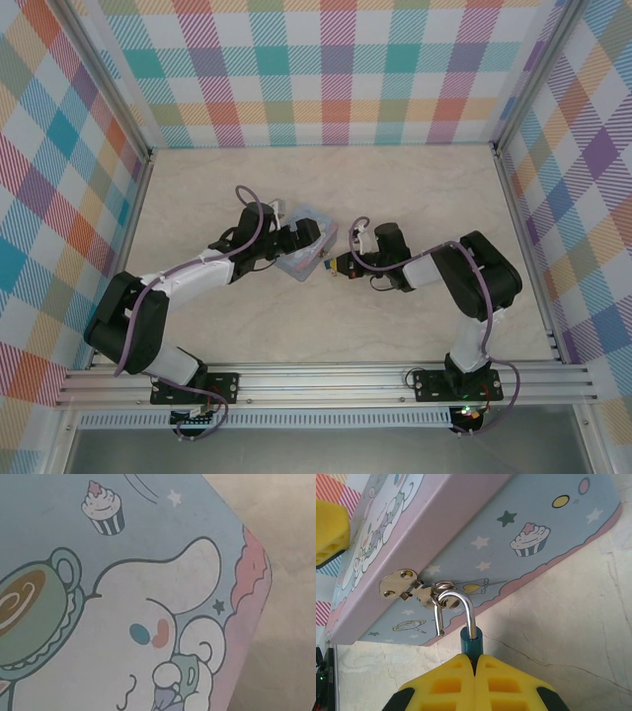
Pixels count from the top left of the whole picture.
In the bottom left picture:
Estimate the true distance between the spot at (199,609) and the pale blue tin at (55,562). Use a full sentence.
The vector from the spot at (199,609) to the pale blue tin at (55,562) has a length of 51 mm.
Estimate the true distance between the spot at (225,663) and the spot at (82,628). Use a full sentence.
The vector from the spot at (225,663) to the spot at (82,628) has a length of 56 mm.
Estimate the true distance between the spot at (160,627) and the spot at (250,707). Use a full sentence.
The vector from the spot at (160,627) to the spot at (250,707) has a length of 155 mm.
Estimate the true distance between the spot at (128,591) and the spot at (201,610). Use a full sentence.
The vector from the spot at (128,591) to the spot at (201,610) has a length of 28 mm.
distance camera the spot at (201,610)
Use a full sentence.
In camera coordinates, the spot at (201,610) has a depth of 148 mm.
